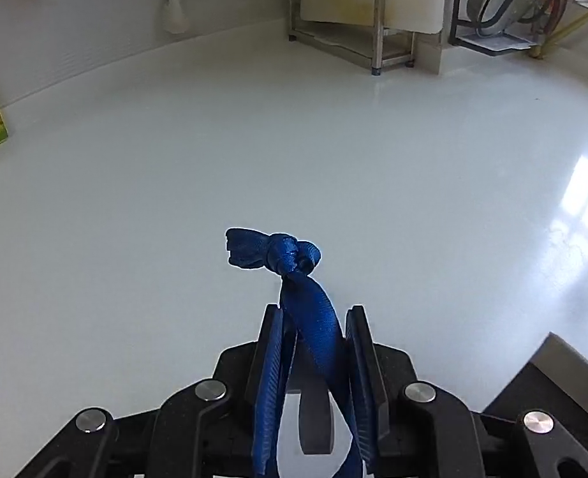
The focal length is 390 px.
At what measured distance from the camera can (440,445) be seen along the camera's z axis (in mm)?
63

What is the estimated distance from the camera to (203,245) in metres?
0.273

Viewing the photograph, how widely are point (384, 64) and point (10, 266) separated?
0.499 m

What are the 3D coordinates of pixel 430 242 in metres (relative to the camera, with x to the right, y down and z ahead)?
(0.096, 0.003, 0.266)

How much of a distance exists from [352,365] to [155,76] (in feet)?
1.823

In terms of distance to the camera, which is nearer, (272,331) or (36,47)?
(272,331)

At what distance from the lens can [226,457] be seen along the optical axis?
6.9cm

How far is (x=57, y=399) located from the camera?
0.186 m

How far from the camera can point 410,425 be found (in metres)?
0.074

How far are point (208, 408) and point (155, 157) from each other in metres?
0.329

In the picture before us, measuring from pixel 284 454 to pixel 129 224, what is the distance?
0.690 ft

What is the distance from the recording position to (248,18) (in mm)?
564

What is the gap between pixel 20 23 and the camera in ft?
1.224

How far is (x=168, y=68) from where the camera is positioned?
0.536 meters

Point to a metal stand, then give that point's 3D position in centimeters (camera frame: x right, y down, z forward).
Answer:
(340, 3), at (6.3, -33.6, 48.5)

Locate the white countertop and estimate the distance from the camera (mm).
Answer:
[186, 149], 370 mm

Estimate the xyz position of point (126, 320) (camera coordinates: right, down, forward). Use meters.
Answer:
(-0.106, 0.052, 0.229)

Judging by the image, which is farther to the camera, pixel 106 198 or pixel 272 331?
pixel 106 198

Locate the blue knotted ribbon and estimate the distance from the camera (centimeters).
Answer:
(307, 302), 12.5 centimeters

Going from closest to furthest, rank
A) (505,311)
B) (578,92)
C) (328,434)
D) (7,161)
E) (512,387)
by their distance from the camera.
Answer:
(328,434)
(512,387)
(505,311)
(7,161)
(578,92)
